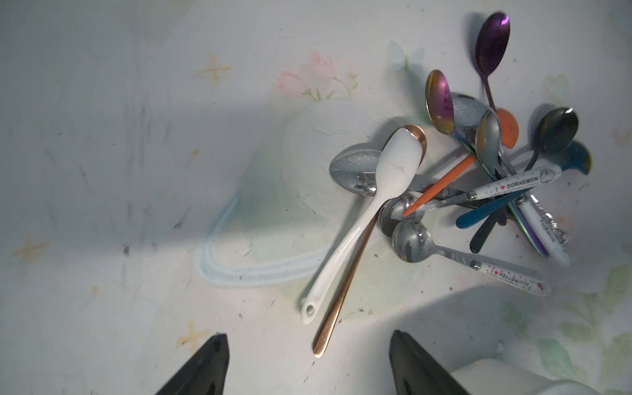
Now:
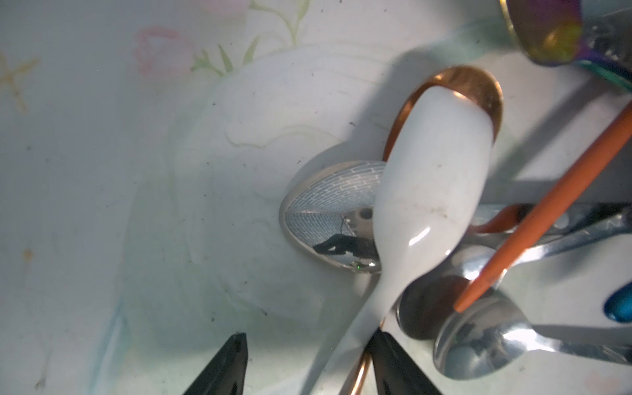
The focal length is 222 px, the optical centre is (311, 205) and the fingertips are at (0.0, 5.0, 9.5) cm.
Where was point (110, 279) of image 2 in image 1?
[237, 177]
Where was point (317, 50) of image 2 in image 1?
[358, 104]
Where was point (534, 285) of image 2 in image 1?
[436, 226]
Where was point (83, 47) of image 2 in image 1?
[254, 69]
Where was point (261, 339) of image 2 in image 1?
[309, 225]
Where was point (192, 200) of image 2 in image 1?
[289, 149]
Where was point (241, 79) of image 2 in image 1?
[324, 104]
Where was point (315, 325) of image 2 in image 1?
[337, 223]
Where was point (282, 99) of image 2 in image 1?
[340, 118]
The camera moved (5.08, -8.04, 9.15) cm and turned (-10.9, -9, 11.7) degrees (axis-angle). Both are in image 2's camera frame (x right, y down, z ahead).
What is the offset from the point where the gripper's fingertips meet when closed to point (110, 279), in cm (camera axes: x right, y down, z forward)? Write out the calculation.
Same point in image 1: (237, 177)
Lens distortion: small
Without the rotation = (237, 177) rotated by (10.9, 9, -11.7) degrees = (264, 147)
Parallax in x = 264 - 110 = 154 px
Pixels from centre = 264 - 311 = -47 px
Depth = (focal length * move right - pixels from centre * move ahead) / parallax = (222 * 5.08 - (-47) * 9.15) / 154 = (1127.76 - (-430.05)) / 154 = 1557.81 / 154 = 10.1 cm
Right of the camera: about -9.2 cm
Down from the camera: about 3.2 cm
Offset = (right, down, depth) - fingertips = (-9.2, 3.2, 10.1) - (0.0, 5.0, 9.5) = (-9.2, -1.8, 0.6) cm
If I closed now, would that point be between the fingertips? no
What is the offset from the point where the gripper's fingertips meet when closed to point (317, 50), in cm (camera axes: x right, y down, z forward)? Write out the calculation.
Same point in image 1: (358, 104)
Lens distortion: small
Without the rotation = (358, 104) rotated by (10.9, 9, -11.7) degrees = (374, 29)
Parallax in x = 374 - 317 = 57 px
Pixels from centre = 374 - 311 = 63 px
Depth = (focal length * move right - pixels from centre * move ahead) / parallax = (222 * 5.08 - 63 * 9.15) / 57 = (1127.76 - 576.45) / 57 = 551.31 / 57 = 9.7 cm
Right of the camera: about 0.3 cm
Down from the camera: about -6.4 cm
Offset = (right, down, depth) - fingertips = (0.3, -6.4, 9.7) - (0.0, 5.0, 9.5) = (0.3, -11.4, 0.2) cm
If I closed now, would that point be between the fingertips? no
